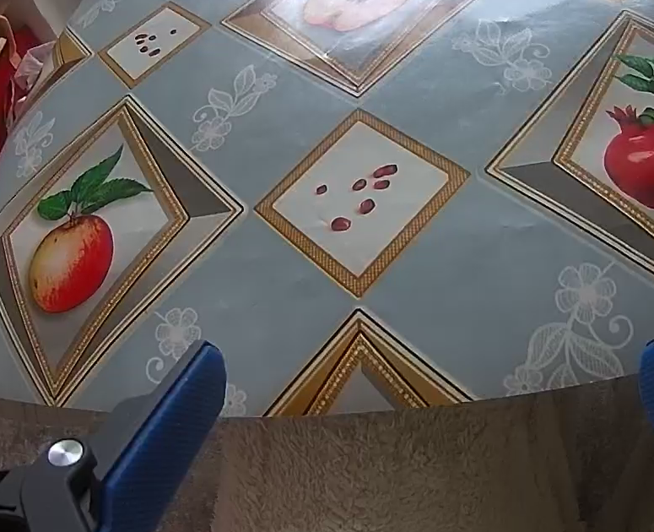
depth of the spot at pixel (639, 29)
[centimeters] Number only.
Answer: 21.2
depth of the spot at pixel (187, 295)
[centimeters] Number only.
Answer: 22.0
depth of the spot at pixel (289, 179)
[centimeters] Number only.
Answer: 23.1
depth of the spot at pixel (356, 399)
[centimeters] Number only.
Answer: 17.9
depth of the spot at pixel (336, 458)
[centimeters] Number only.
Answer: 20.0
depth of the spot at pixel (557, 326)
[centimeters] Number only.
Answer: 16.6
